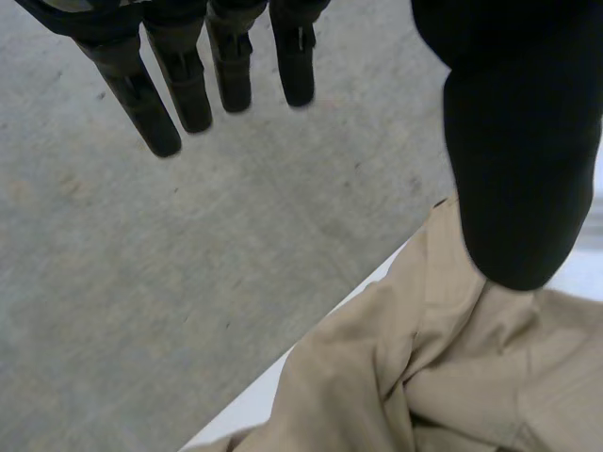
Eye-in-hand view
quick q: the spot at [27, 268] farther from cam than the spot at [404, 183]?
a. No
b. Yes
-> a
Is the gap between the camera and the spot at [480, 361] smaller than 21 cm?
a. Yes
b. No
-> b
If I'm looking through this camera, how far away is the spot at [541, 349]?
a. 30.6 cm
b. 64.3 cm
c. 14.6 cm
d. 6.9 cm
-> a
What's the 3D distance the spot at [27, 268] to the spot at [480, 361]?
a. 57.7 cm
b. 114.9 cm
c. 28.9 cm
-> a
